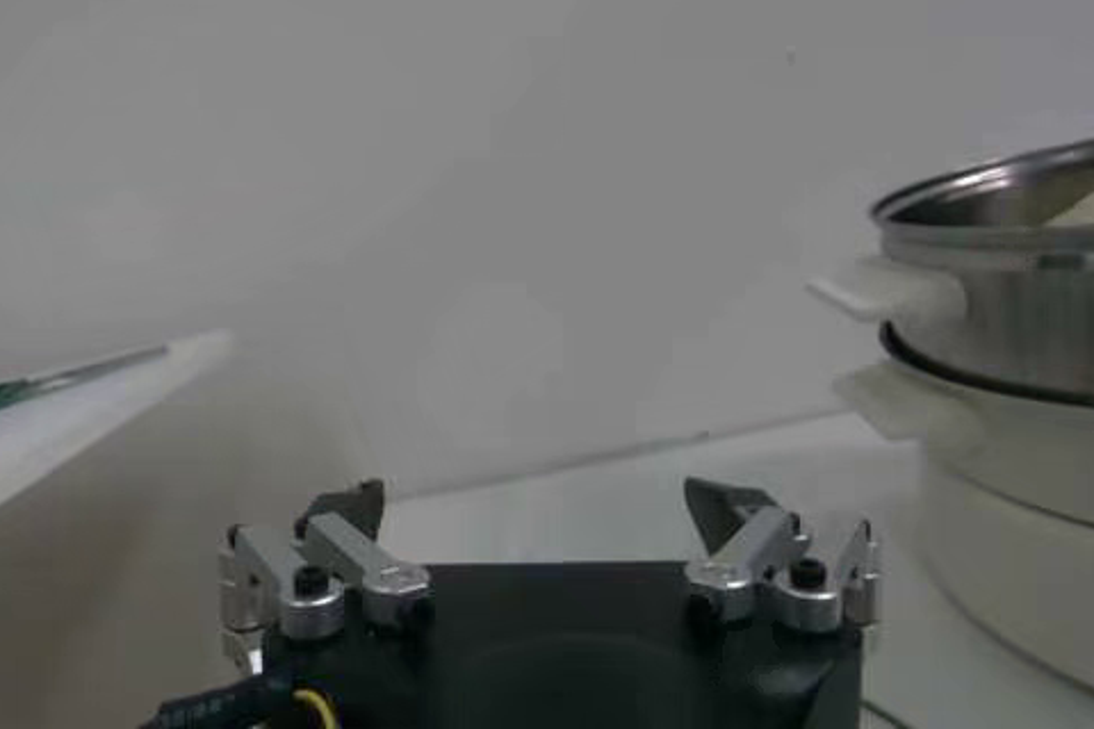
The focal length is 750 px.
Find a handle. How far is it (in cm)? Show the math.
Pixel: (883, 290)
Edge pixels: (807, 285), (962, 292)
Span in pixels = sqrt((962 - 807)**2 + (292 - 285)**2) = 155 px
Physical span ~ 7.5 cm
Distance = focal length * physical span / span in pixels = 750 * 7.5 / 155 = 36.3 cm
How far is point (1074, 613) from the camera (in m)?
0.316
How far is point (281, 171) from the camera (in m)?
0.640
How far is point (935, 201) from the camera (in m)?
0.439
